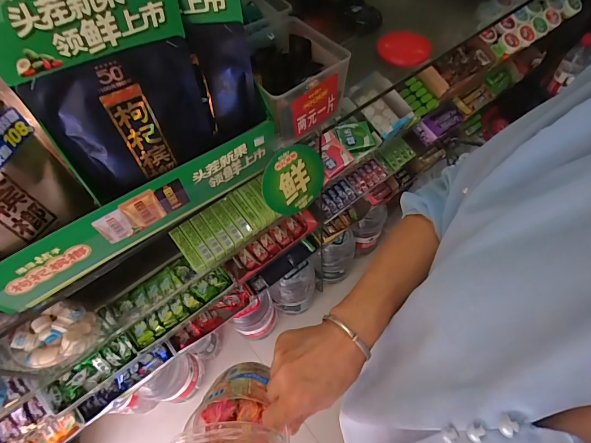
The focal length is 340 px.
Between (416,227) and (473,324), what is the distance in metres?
0.169

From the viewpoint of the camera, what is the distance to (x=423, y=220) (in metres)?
0.364

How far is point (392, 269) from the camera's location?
354mm

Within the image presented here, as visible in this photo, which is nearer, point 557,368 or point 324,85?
point 557,368

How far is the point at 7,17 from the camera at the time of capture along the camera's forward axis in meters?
0.261

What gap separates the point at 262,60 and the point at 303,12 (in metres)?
0.524

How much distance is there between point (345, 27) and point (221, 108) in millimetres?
474

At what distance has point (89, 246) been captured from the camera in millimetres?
438

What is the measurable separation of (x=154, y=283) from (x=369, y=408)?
0.558 m

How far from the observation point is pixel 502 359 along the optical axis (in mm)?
179

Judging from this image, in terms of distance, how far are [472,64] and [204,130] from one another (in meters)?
0.712

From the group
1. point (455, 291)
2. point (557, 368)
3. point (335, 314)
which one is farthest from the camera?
point (335, 314)

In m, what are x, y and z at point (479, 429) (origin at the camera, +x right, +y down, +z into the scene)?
(0.096, 0.108, 0.180)

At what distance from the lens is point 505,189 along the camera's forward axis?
0.759 ft

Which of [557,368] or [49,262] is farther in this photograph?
[49,262]

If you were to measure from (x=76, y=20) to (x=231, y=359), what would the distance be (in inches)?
47.13

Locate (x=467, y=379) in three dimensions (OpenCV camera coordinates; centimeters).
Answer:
(9.8, 9.0, 19.6)

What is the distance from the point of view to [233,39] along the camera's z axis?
0.372 meters

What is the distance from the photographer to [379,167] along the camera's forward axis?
968mm

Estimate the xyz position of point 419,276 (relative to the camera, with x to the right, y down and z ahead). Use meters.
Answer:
(0.125, 0.055, 0.347)

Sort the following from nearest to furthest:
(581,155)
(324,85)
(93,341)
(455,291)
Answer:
1. (581,155)
2. (455,291)
3. (324,85)
4. (93,341)

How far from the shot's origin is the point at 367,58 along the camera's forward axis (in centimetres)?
77.2
